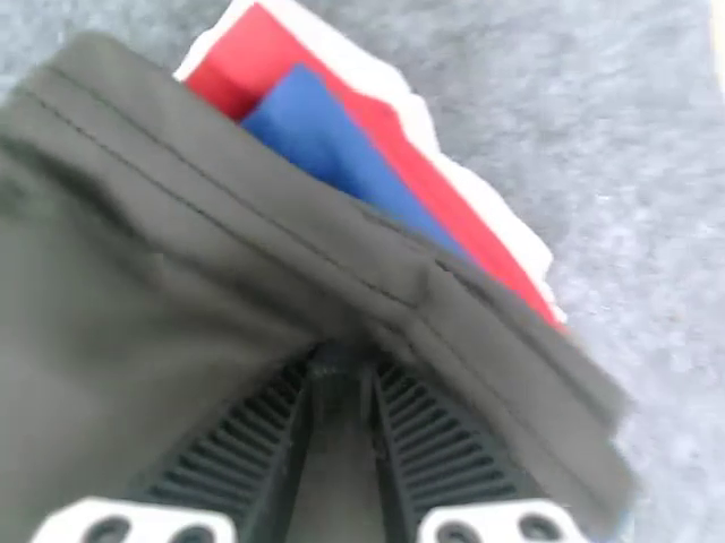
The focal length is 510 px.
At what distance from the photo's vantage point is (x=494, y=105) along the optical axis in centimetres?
17.8

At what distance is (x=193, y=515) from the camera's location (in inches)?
2.81

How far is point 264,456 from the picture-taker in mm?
90

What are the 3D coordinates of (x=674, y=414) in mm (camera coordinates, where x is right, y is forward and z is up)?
(124, 212, -59)

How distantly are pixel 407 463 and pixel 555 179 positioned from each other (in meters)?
0.133

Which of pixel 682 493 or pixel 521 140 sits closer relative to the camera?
pixel 521 140

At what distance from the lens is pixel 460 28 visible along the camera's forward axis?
0.565 ft

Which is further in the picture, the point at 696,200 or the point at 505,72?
the point at 696,200

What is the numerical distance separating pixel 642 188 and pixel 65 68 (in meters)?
0.191

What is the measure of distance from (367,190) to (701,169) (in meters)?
0.156

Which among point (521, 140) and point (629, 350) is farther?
point (629, 350)

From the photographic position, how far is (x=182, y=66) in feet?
0.489

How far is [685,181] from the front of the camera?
203 mm

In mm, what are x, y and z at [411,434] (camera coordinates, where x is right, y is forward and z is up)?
(7, 97, -31)

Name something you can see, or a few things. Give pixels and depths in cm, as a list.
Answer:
- olive shirt (170, 261): 11.1 cm

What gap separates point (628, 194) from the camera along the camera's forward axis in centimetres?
19.6

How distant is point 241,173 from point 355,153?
2.9 cm

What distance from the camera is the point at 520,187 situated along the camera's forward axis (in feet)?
0.605
